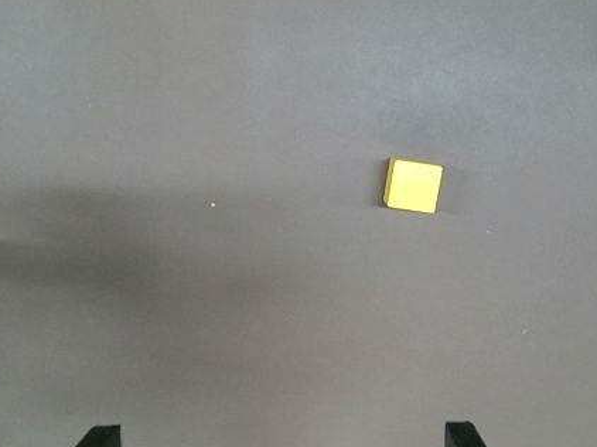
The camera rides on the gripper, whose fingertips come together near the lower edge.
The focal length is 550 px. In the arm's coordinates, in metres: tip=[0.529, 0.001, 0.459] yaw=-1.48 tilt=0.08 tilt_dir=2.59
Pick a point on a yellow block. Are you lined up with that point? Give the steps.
Yellow block: at (415, 186)
Going straight down, the gripper lands at: (326, 212)
Error right in the picture ≈ 0.094 m
Error up in the picture ≈ 0.035 m
Picture right, in the arm's axes = (cos(yaw), sin(yaw)) = (cos(-1.48), sin(-1.48)) = (0.091, -0.996)
Picture up, in the arm's axes = (-sin(yaw), cos(yaw)) = (0.996, 0.091)
Move = error right × picture right + error up × picture up = 0.094 × (0.091, -0.996) + 0.035 × (0.996, 0.091) = (0.043, -0.090) m
Target = tip + move = (0.529, 0.001) + (0.043, -0.090) = (0.572, -0.089) m
Distance to move = √(0.043² + (-0.090)²) = 0.100 m
Lined up (within 0.02 m)? 0.100 ≥ 0.02, so no
